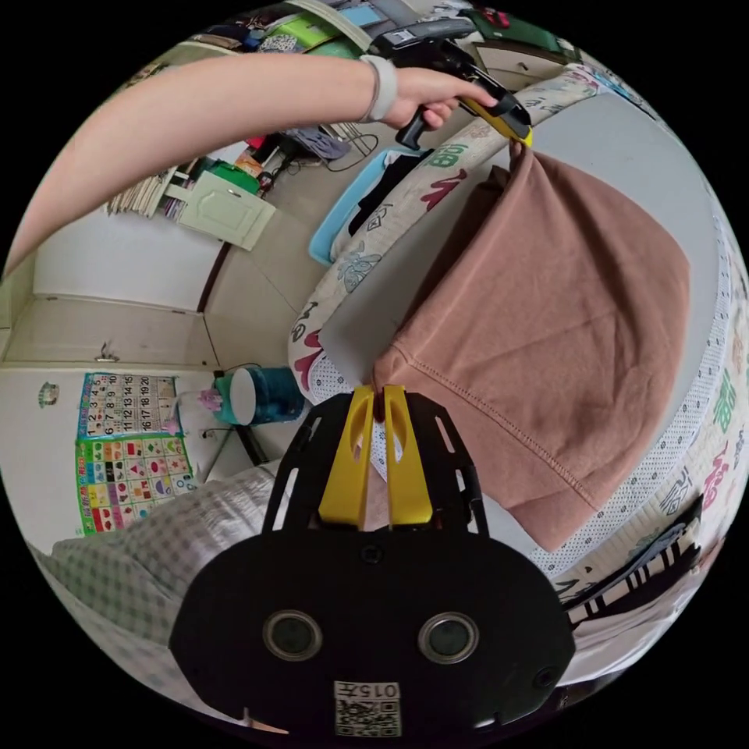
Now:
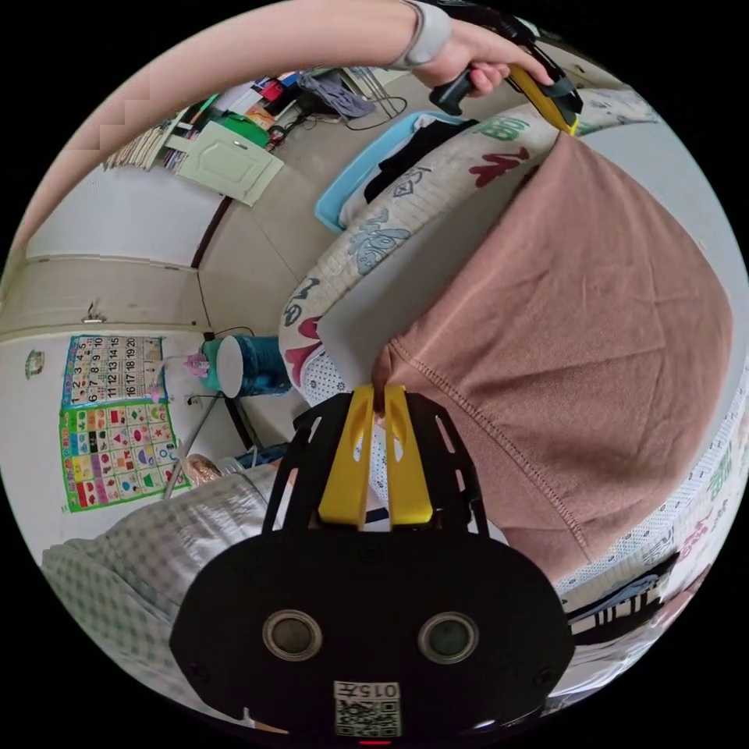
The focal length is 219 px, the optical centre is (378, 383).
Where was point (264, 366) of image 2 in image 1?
[274, 394]
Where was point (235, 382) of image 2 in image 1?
[248, 410]
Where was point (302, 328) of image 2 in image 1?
[307, 341]
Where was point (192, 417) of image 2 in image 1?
[207, 450]
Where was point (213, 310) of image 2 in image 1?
[221, 350]
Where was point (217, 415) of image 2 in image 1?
[231, 447]
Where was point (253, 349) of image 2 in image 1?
[264, 378]
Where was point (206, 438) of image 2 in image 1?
[222, 469]
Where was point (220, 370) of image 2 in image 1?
[233, 401]
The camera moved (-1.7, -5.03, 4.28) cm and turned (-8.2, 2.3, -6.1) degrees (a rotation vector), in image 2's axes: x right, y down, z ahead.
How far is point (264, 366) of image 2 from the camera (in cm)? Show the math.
In image 1: (274, 394)
Lens distortion: too large to triangulate
Depth by eye ≈ 68.7 cm
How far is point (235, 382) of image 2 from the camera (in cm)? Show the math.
In image 1: (248, 410)
Lens distortion: too large to triangulate
Depth by eye ≈ 63.1 cm
